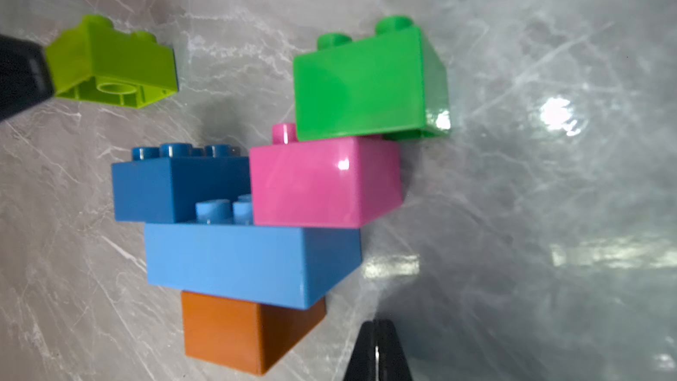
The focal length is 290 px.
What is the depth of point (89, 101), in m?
0.126
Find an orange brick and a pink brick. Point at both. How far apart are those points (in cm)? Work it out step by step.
Orange brick: pixel (241, 336), depth ≈ 8.1 cm
Pink brick: pixel (330, 182), depth ≈ 6.9 cm
Difference across the image ≈ 4.8 cm
Depth difference = 8.1 - 6.9 = 1.2 cm
Distance = sqrt(difference across the image^2 + depth difference^2) = sqrt(4.8^2 + 1.2^2) = 4.9 cm
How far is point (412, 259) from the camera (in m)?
0.094
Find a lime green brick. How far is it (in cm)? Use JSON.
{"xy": [111, 67], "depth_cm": 11.1}
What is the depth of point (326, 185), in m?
0.069
